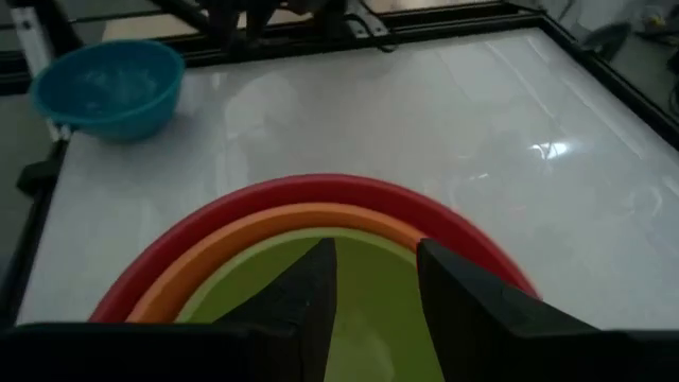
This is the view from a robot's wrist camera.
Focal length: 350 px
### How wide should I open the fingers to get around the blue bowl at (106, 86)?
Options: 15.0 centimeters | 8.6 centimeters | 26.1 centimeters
15.0 centimeters

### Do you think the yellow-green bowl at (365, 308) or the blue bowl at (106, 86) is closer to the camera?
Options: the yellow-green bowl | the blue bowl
the yellow-green bowl

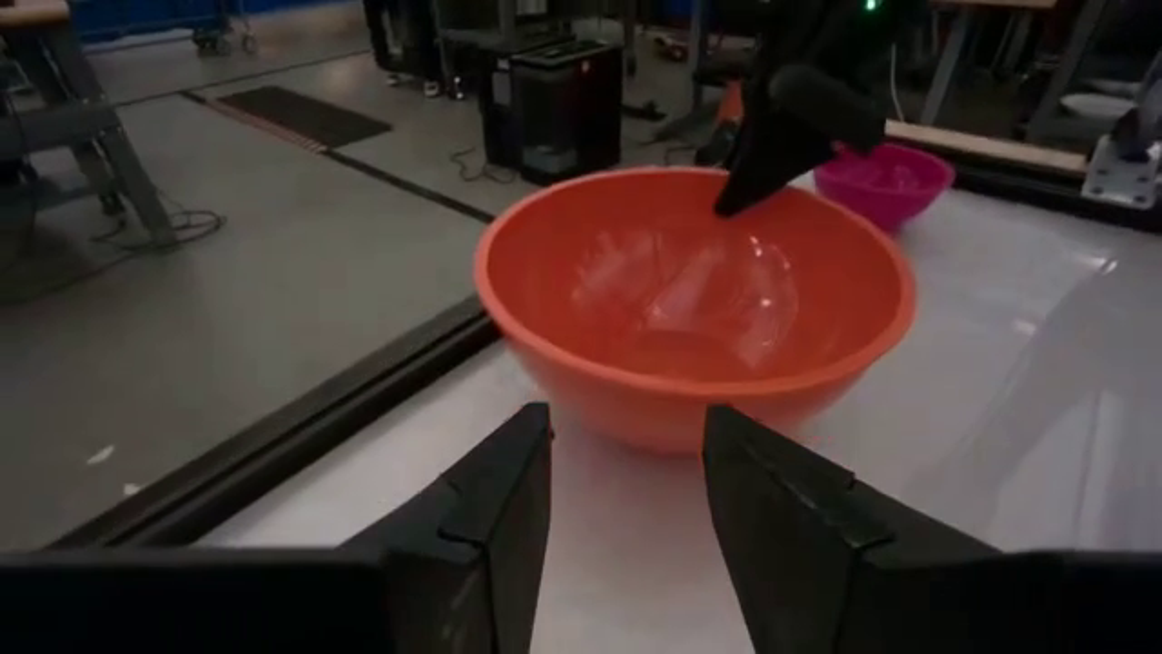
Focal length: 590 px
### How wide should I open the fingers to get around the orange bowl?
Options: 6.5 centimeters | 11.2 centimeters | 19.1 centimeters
19.1 centimeters

